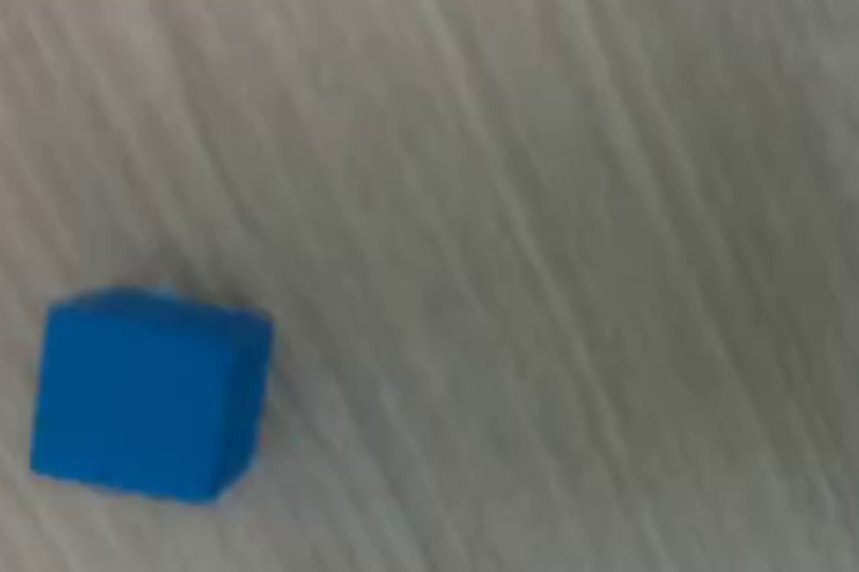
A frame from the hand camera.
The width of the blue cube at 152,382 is 3.2 centimeters.
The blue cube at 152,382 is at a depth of 19.9 centimeters.
